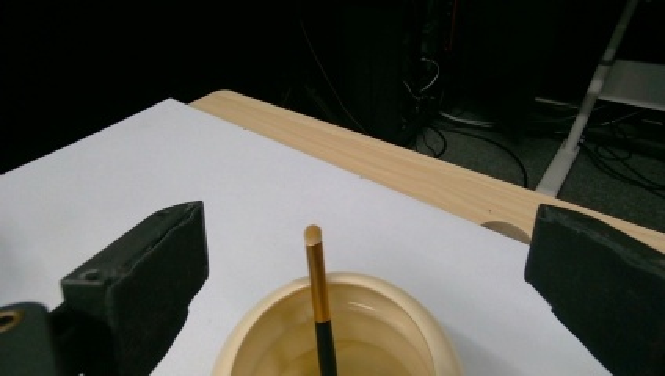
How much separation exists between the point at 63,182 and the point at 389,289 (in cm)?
45.1

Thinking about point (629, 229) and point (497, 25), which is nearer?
point (629, 229)

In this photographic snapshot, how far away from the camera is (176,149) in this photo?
452 millimetres

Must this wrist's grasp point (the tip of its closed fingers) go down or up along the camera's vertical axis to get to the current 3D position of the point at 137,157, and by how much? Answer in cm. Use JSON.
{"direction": "up", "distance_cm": 4.6}

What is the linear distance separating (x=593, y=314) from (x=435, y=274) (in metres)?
0.20

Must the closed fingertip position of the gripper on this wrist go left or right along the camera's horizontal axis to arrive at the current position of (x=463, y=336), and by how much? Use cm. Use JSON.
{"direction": "right", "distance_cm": 7.9}

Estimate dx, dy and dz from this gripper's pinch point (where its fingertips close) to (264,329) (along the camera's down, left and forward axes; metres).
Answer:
(0.057, 0.039, 0.039)

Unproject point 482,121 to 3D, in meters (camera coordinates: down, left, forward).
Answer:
(-0.311, -0.703, 1.593)

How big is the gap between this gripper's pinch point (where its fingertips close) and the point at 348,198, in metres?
0.23

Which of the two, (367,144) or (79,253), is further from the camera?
(367,144)

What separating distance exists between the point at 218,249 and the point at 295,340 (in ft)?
0.55

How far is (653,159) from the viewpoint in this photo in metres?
1.35

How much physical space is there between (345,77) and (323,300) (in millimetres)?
1347

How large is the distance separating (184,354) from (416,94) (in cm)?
144.5

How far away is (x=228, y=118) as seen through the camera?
54.9 cm

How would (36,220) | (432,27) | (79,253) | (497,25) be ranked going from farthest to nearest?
(432,27) > (497,25) > (36,220) > (79,253)

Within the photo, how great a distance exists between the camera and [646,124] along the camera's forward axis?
4.936 feet

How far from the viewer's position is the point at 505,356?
21.6 centimetres

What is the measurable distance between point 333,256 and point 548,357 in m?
0.16

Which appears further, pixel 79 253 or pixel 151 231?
pixel 79 253

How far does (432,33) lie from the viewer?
1470mm

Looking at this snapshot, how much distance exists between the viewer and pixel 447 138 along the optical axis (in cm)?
162.0

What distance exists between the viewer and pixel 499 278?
0.26 metres

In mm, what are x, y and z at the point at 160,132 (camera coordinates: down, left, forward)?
(-80, 248, 491)

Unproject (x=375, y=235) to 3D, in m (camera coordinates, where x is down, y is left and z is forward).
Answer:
(0.043, -0.039, 0.303)

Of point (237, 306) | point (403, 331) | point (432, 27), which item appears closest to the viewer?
point (403, 331)

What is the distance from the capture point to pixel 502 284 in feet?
0.83
